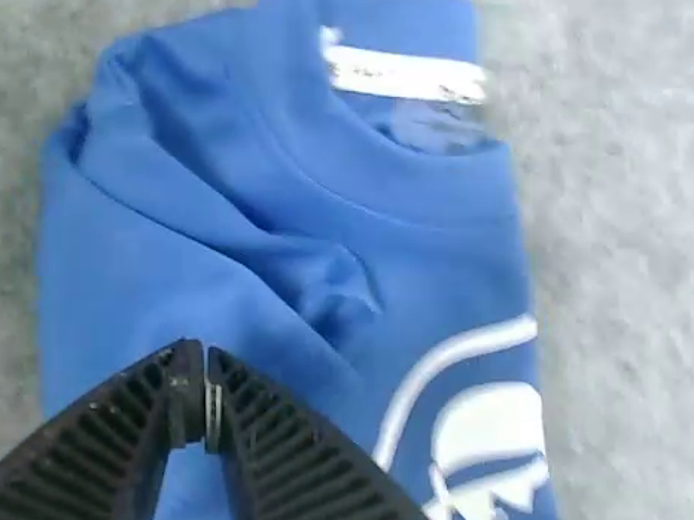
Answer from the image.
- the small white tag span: 0.041 m.
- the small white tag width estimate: 0.010 m.
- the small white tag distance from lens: 0.167 m.
